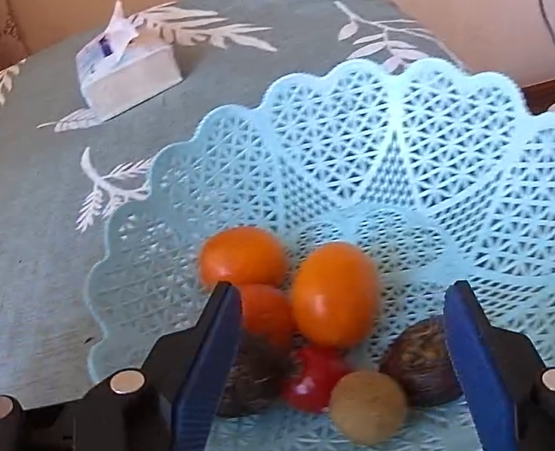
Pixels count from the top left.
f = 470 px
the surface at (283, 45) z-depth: 427 mm.
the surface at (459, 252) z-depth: 203 mm.
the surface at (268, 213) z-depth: 255 mm.
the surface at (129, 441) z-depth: 68 mm.
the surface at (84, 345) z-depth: 236 mm.
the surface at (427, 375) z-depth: 145 mm.
